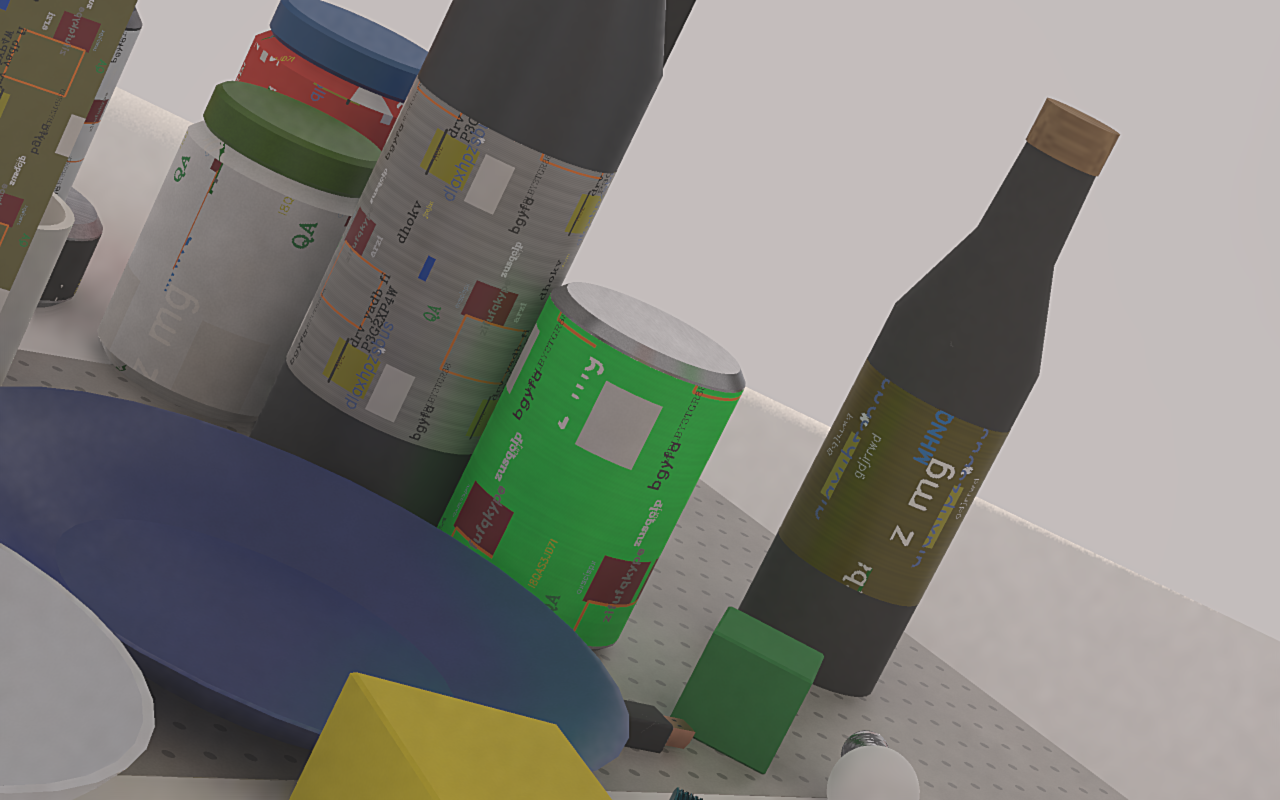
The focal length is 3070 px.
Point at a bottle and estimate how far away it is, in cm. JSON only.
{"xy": [927, 418], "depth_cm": 112.1}
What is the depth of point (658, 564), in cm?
119.9
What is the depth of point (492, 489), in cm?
103.9
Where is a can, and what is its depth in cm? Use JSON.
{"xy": [594, 453], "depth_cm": 102.3}
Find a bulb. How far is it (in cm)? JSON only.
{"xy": [871, 771], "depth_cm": 100.0}
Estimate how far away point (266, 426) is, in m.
1.067
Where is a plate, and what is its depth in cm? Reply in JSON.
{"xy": [276, 575], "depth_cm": 97.6}
